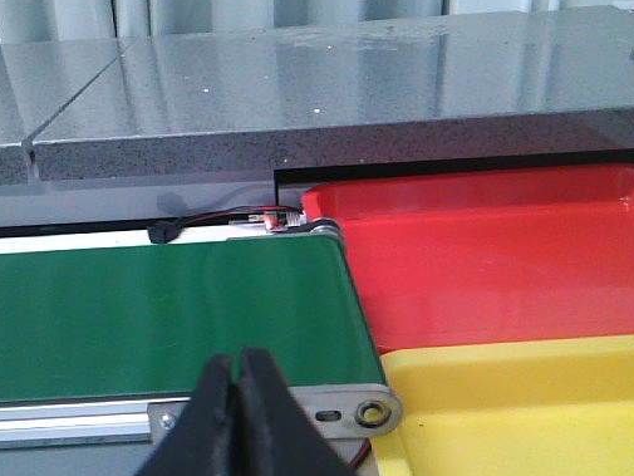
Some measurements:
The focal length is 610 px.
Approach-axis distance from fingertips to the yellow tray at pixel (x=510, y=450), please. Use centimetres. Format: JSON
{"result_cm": 15.7}

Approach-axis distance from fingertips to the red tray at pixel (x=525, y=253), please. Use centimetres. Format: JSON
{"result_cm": 36.2}

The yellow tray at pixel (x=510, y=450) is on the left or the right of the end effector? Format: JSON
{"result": "right"}

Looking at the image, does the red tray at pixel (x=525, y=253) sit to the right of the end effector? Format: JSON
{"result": true}

